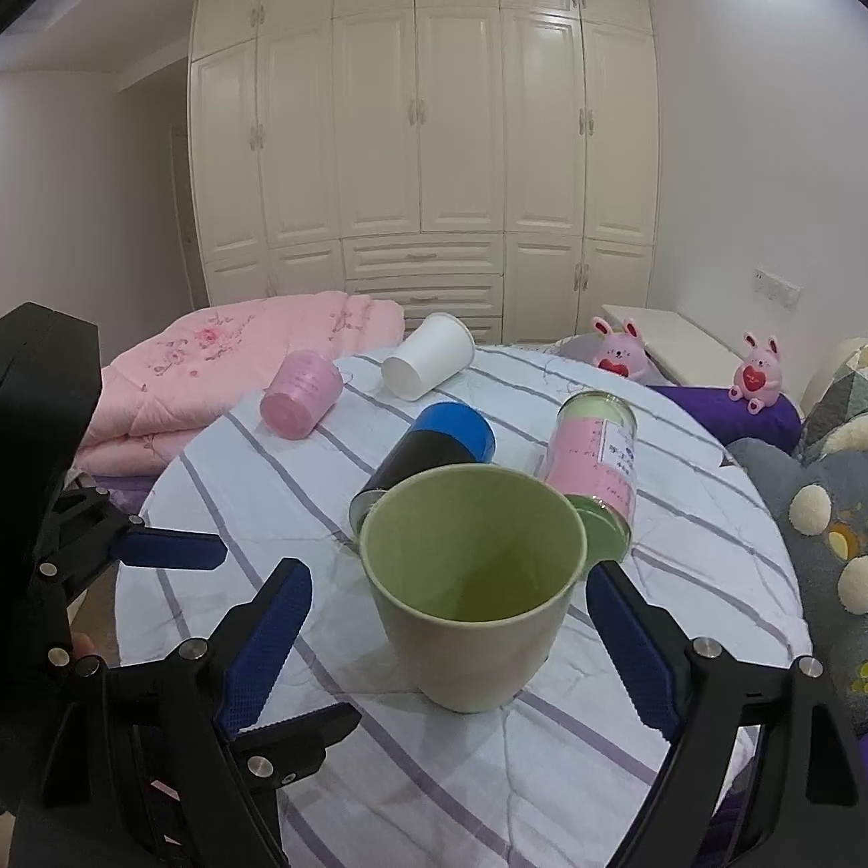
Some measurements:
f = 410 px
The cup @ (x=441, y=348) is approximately 5.8 cm in width.
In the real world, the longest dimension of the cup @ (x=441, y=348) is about 10.4 cm.
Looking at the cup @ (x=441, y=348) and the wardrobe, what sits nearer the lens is the cup.
